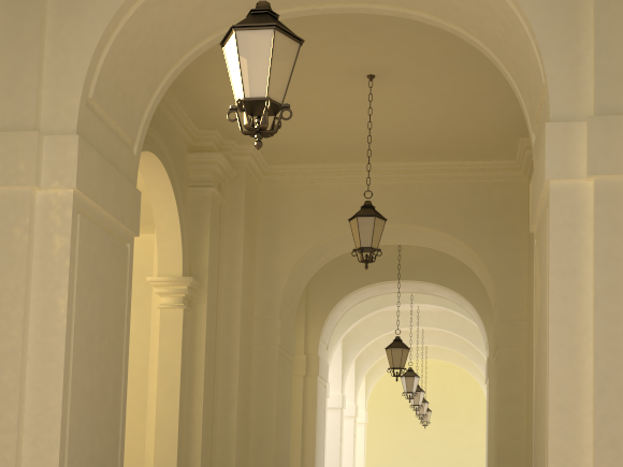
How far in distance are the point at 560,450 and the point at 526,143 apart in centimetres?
881

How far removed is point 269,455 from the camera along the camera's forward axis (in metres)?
15.1

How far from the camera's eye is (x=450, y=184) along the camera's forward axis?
51.9ft

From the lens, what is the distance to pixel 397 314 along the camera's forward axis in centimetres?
2912

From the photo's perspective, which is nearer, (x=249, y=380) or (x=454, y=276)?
(x=249, y=380)

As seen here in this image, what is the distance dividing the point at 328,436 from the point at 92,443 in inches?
844

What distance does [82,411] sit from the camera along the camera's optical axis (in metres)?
7.40

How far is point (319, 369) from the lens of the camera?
19915mm

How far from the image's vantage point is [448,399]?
4101 centimetres

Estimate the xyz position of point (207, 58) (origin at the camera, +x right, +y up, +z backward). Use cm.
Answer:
(-130, 215, -1233)

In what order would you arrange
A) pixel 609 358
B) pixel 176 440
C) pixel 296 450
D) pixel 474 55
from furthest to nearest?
pixel 296 450, pixel 176 440, pixel 474 55, pixel 609 358

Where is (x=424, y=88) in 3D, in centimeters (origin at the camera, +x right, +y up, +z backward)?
(151, 189, -1300)

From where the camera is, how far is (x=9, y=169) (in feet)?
24.4

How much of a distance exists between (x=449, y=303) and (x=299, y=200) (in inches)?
395

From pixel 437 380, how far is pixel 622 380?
116 ft

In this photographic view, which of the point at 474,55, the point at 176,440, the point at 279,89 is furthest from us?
the point at 176,440

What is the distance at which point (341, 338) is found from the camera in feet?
83.5

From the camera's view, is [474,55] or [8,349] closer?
[8,349]

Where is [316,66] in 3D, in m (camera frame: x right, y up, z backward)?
(0.06, 2.08, -12.44)

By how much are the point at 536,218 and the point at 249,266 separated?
8.20 meters

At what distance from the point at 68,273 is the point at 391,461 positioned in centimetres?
3517

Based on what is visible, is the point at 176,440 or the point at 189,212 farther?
the point at 189,212

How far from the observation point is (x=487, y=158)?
15528 mm
